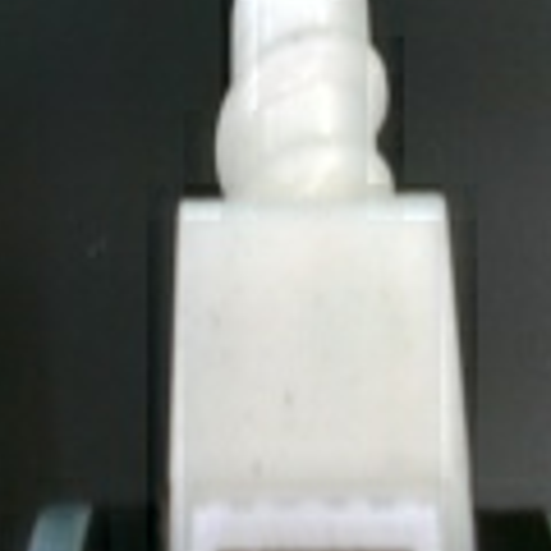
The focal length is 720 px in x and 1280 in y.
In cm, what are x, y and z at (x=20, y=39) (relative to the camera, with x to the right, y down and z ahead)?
(-6.5, -3.4, 18.2)

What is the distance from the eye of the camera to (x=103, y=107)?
17.8 centimetres

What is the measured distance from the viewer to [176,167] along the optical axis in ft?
0.573

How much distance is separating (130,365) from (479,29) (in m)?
0.099

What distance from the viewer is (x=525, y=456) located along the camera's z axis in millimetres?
162

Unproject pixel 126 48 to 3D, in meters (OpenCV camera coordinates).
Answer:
(-0.038, -0.032, 0.182)

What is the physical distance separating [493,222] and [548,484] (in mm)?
36

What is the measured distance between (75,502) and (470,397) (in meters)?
0.087

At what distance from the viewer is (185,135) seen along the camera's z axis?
0.580 feet

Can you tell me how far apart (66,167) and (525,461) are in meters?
0.112

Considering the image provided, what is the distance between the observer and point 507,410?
164 mm

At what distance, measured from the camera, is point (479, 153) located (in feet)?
0.582

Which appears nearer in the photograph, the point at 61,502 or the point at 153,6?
the point at 61,502

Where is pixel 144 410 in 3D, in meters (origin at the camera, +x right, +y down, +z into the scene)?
(-0.029, 0.017, 0.162)

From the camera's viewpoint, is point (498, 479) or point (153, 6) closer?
point (498, 479)

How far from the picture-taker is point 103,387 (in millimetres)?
163

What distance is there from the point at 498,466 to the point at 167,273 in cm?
7.8

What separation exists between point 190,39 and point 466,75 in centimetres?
7.0

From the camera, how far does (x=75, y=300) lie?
0.548ft

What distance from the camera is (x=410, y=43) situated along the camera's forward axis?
0.184 meters
